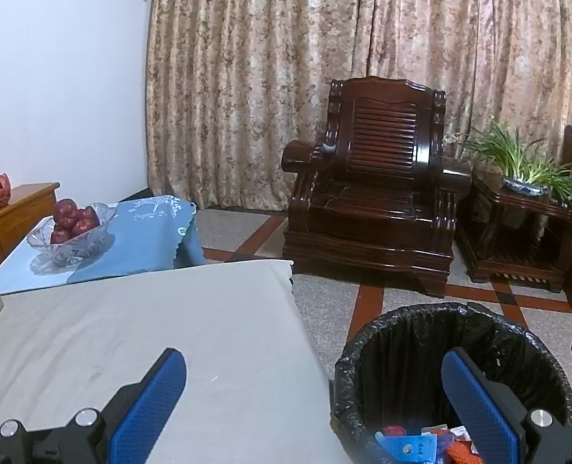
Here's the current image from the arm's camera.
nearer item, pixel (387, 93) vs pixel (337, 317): Pixel (337, 317)
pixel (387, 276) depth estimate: 5.1 feet
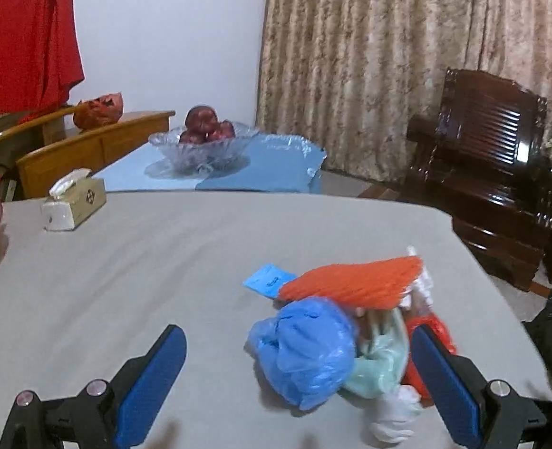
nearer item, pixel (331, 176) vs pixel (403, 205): Pixel (403, 205)
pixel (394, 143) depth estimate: 6.6 feet
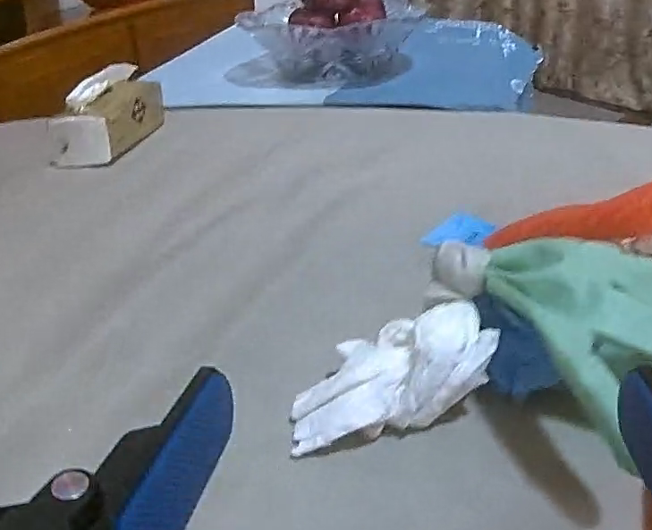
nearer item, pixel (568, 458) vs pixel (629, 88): Pixel (568, 458)
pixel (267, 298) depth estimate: 1.1 feet
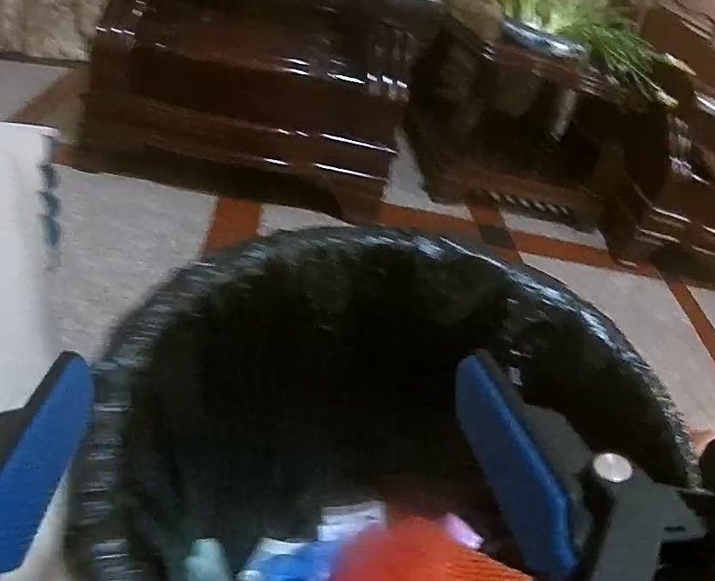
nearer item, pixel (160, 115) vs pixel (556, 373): Pixel (556, 373)
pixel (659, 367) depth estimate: 4.1 feet
